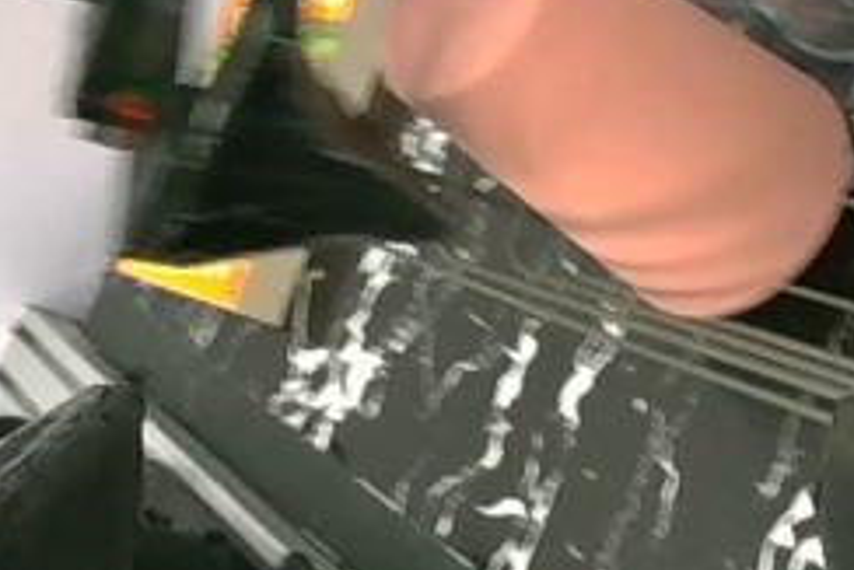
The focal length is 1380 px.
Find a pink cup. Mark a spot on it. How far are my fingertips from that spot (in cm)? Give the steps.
Where the fingertips would meet: at (466, 424), depth ≈ 14.9 cm
Pink cup: at (652, 134), depth ≈ 36.9 cm
Forward = object depth - fingertip depth = 36.9 - 14.9 = 22.0 cm
Right of the fingertips ≈ 4.7 cm
Down from the fingertips ≈ -4.9 cm
Straight-line distance = sqrt(forward^2 + right^2 + down^2) = sqrt(22.0^2 + 4.7^2 + (-4.9)^2) = 23.0 cm
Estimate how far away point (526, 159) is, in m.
0.367
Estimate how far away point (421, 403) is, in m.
0.548
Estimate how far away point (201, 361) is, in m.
0.677
